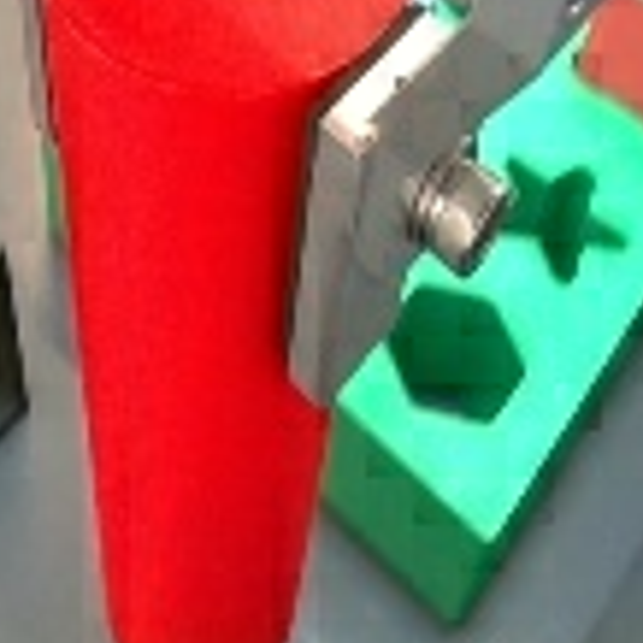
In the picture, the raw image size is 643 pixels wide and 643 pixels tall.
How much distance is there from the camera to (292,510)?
181 mm

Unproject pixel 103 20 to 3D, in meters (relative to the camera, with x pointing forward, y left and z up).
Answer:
(0.114, 0.027, 0.028)

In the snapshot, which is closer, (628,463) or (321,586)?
(321,586)

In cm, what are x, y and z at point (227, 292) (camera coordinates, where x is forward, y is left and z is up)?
(13.1, 1.4, 0.3)

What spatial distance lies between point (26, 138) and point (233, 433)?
344 mm

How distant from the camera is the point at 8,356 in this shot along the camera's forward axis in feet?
1.15

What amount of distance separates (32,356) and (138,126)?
296 mm

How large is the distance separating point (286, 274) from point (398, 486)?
213mm

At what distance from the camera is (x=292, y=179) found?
0.12m

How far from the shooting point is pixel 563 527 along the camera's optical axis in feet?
1.26

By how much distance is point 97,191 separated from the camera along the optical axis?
0.413 ft

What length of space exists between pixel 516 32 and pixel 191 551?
100mm

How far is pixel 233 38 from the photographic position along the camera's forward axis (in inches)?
4.53

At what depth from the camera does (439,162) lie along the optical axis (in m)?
0.11

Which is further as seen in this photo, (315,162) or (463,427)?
(463,427)

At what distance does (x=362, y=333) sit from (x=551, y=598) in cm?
26.0

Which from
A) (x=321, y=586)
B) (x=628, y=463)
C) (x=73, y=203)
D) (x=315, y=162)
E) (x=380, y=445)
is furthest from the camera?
(x=628, y=463)

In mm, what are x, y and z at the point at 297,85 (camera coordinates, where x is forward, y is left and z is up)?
(112, 3, 21)

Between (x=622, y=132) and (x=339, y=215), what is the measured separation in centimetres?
34.4

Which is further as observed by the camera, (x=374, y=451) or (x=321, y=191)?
(x=374, y=451)

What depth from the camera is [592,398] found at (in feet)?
1.25

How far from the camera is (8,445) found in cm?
36.6

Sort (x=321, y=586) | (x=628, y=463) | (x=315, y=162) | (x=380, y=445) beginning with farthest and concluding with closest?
(x=628, y=463), (x=321, y=586), (x=380, y=445), (x=315, y=162)
